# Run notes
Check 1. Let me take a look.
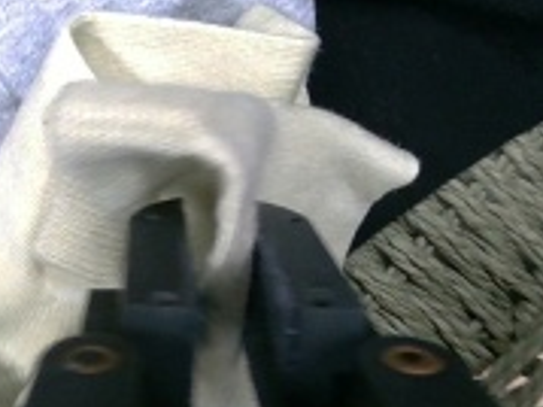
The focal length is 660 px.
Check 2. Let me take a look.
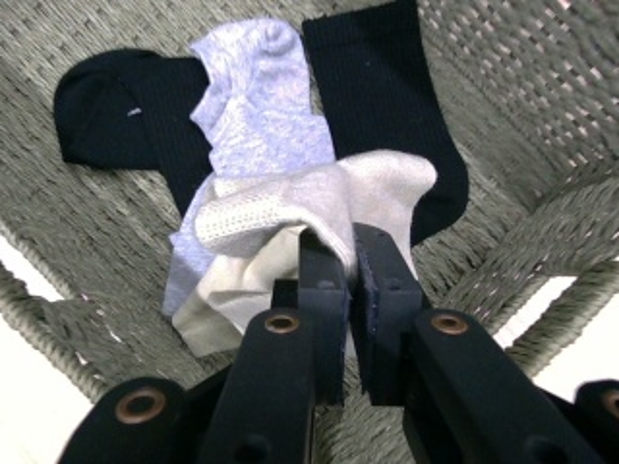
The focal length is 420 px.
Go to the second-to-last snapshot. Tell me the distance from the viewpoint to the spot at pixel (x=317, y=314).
7.7 cm
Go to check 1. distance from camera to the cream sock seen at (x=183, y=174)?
9.2 cm
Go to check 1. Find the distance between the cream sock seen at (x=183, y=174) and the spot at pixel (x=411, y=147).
8.9 cm
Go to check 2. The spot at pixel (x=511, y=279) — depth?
22.2 cm
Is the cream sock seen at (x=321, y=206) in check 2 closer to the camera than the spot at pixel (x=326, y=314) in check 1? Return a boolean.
False
